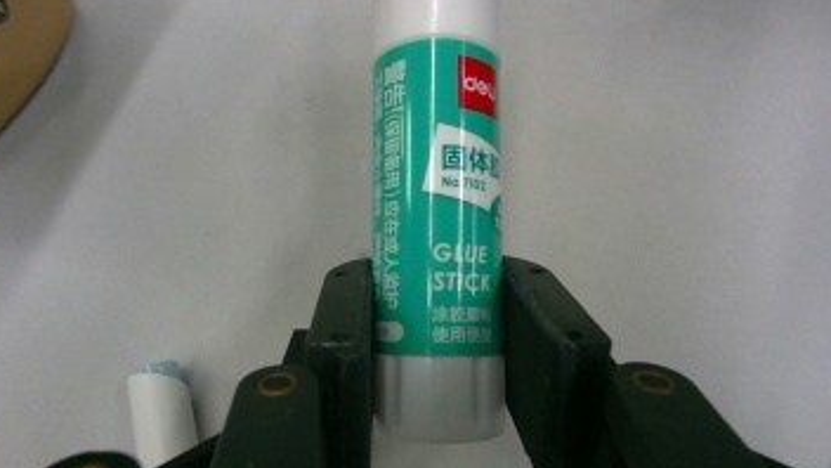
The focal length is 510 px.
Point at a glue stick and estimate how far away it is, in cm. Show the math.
Position in the image: (437, 251)
Opposite edges: (373, 212), (498, 210)
Apparent size = sqrt((498 - 373)**2 + (212 - 210)**2) = 125 px
Actual size ~ 2.0 cm
Depth = focal length * actual size / apparent size = 510 * 2.0 / 125 = 8.2 cm
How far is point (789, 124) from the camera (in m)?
0.152
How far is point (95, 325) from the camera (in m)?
0.128
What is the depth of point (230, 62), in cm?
15.0
